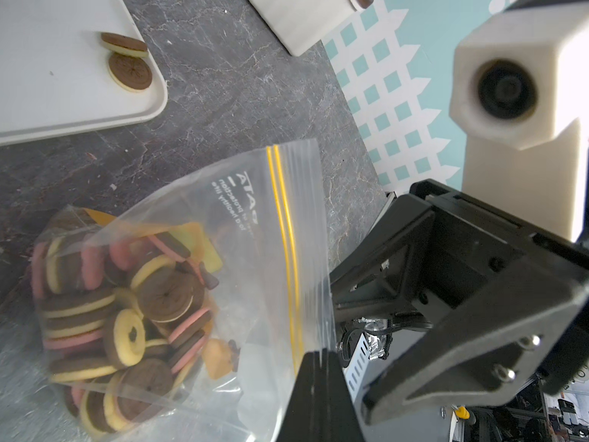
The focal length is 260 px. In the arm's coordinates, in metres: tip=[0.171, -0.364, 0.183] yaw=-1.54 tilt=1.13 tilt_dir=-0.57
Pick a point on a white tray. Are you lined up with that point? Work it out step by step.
White tray: at (33, 86)
Where the gripper would land if lowered vertically: (282, 363)
Error right in the image ≈ -0.106 m
Error up in the image ≈ 0.159 m
Image right, in the arm's axes = (cos(yaw), sin(yaw)) = (cos(-1.54), sin(-1.54)) = (0.031, -1.000)
Image up, in the arm's axes = (-sin(yaw), cos(yaw)) = (1.000, 0.031)
Move = error right × image right + error up × image up = -0.106 × (0.031, -1.000) + 0.159 × (1.000, 0.031) = (0.156, 0.111) m
Goal = tip + move = (0.171, -0.364) + (0.156, 0.111) = (0.327, -0.253) m
Length of the move = √(0.156² + 0.111²) = 0.191 m
Lined up (within 0.02 m)? 0.191 ≥ 0.02, so no
